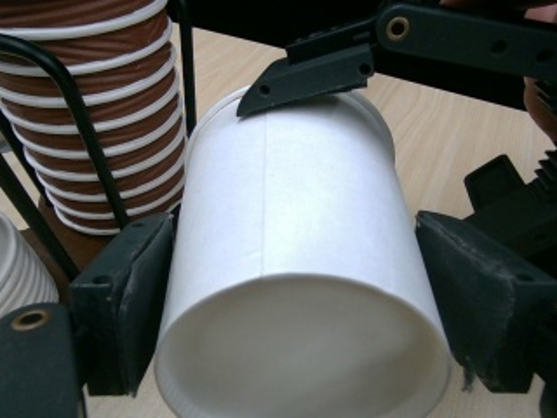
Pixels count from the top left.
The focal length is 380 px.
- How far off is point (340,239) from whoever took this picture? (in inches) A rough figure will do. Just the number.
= 3
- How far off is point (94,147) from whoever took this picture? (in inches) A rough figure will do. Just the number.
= 6
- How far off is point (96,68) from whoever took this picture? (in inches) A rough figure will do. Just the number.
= 6
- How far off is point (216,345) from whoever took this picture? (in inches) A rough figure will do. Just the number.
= 3
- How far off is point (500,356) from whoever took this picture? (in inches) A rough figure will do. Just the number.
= 3
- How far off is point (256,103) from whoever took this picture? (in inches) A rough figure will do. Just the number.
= 4
